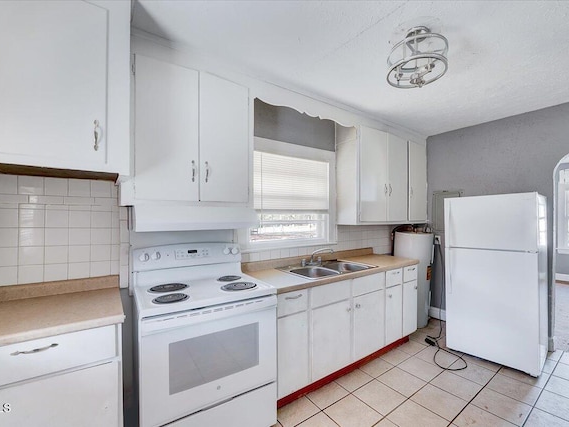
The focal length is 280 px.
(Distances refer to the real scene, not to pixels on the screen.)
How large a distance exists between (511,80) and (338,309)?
230cm

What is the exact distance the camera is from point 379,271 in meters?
2.58

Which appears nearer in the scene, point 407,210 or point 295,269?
point 295,269

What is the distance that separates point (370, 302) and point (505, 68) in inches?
83.7

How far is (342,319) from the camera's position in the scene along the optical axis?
230cm

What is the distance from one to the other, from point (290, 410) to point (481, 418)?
1314 millimetres

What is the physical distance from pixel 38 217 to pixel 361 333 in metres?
2.48

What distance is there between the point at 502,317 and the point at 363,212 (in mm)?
1533

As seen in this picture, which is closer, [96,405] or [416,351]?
[96,405]

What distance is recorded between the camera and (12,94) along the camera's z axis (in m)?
1.23

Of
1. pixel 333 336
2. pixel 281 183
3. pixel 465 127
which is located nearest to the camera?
pixel 333 336

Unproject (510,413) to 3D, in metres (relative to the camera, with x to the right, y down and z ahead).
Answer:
(1.59, 1.40, 1.88)

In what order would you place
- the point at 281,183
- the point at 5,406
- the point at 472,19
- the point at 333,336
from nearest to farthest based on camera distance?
the point at 5,406, the point at 472,19, the point at 333,336, the point at 281,183

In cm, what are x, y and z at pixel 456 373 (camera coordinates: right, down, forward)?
(151, 140, 237)

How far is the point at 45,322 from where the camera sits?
4.16 ft

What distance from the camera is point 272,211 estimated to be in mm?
2643

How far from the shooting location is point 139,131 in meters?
1.67

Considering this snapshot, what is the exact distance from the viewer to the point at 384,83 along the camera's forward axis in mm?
2228

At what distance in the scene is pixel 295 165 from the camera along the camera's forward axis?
2791mm

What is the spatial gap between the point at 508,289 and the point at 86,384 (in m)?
3.05

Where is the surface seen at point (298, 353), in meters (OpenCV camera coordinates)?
(0.11, 1.03, 2.04)

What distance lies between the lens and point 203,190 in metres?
1.87

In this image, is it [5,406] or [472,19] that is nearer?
[5,406]
